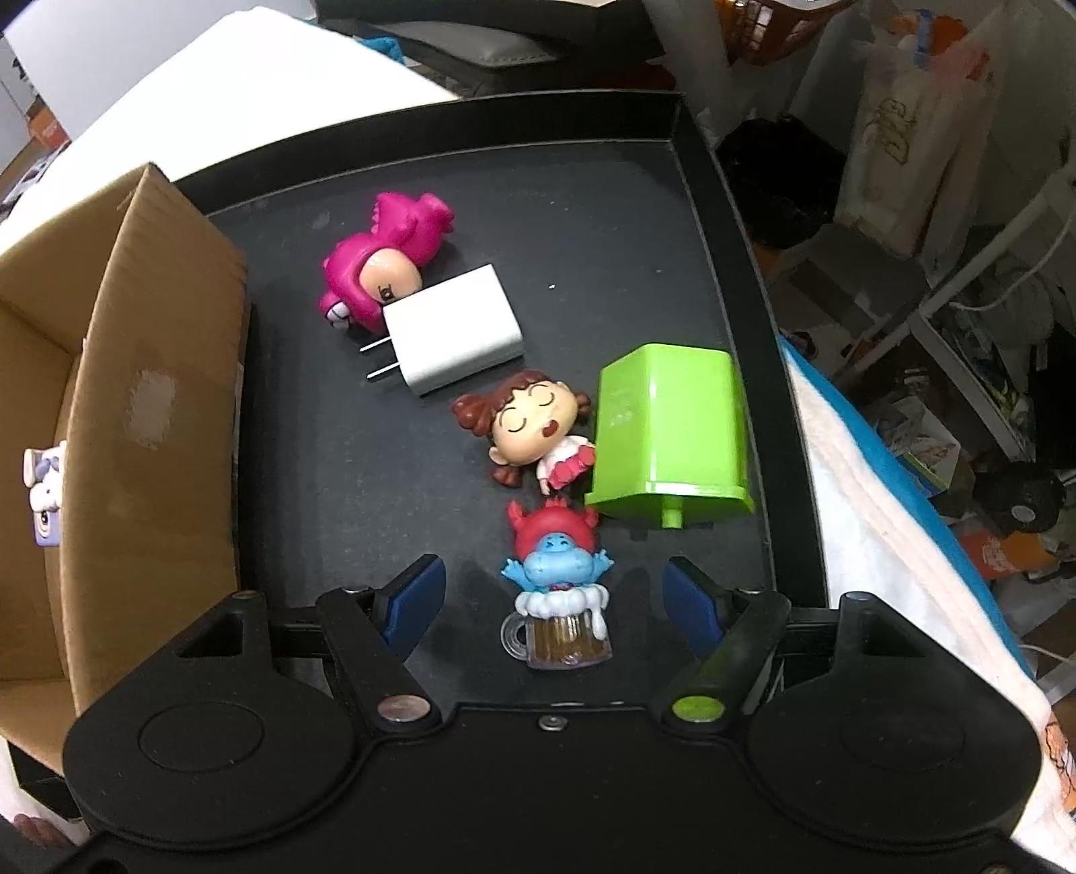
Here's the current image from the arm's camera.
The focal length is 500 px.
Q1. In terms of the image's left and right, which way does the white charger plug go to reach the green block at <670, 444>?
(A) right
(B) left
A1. (A)

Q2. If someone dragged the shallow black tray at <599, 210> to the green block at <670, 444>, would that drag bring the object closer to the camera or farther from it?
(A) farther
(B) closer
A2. (B)

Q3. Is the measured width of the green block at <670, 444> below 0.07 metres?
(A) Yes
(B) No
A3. (A)

